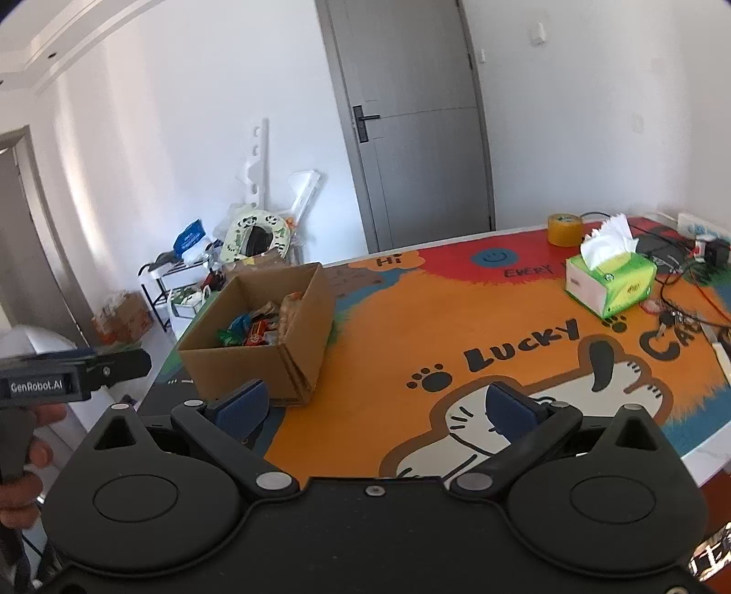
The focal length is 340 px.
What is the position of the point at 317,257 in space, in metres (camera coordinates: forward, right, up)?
(2.229, -0.393, 0.291)

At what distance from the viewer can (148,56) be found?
4.596 ft

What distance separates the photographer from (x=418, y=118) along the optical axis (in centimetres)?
183.1

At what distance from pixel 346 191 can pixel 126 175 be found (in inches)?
63.41

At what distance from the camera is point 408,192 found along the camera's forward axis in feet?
6.76

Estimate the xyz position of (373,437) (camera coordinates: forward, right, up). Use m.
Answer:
(0.340, -0.003, -0.143)

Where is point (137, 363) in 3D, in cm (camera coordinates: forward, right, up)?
(17.8, -15.4, -4.0)

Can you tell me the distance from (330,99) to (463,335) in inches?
71.61

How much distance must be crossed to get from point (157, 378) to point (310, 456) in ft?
1.16

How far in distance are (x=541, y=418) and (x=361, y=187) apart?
2.07 m

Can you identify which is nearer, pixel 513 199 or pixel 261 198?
pixel 513 199

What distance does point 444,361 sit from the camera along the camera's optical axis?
42.3cm

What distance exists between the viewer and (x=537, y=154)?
1.32 meters

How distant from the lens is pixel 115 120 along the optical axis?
1.58 meters

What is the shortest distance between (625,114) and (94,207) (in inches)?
123.36

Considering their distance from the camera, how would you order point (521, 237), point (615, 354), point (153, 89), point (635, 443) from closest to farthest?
point (635, 443) → point (615, 354) → point (521, 237) → point (153, 89)

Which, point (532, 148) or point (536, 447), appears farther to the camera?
point (532, 148)

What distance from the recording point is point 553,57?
904 mm

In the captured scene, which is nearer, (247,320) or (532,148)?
(247,320)

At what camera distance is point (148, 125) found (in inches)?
65.22

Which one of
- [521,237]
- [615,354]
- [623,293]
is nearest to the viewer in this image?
[615,354]

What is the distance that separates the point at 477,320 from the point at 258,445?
0.34 meters

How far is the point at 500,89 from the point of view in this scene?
4.793 feet
